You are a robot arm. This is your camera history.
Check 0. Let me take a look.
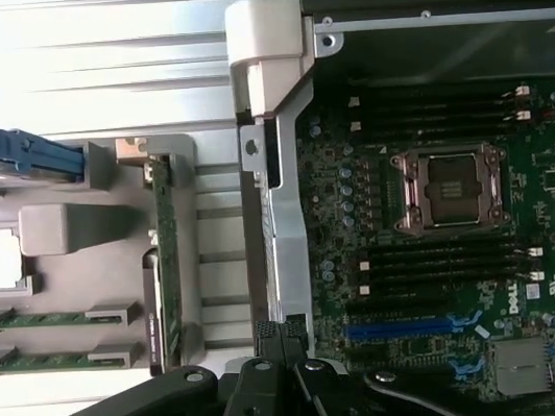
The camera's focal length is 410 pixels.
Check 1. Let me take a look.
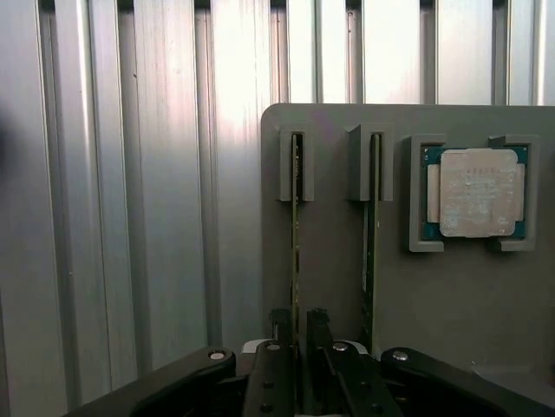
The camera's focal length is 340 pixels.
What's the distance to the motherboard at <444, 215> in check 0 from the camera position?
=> Depth: 36.3 cm.
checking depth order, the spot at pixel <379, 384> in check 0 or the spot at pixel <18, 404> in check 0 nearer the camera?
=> The spot at pixel <379, 384> in check 0 is the nearer one.
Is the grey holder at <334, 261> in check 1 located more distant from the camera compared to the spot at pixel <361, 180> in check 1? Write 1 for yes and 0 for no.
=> 1
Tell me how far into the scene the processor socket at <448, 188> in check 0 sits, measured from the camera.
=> Close to 36.4 cm.
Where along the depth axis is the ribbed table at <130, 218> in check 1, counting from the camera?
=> Looks like 18.2 cm.
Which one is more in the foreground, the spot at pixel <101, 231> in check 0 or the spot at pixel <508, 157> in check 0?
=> The spot at pixel <101, 231> in check 0, I think.
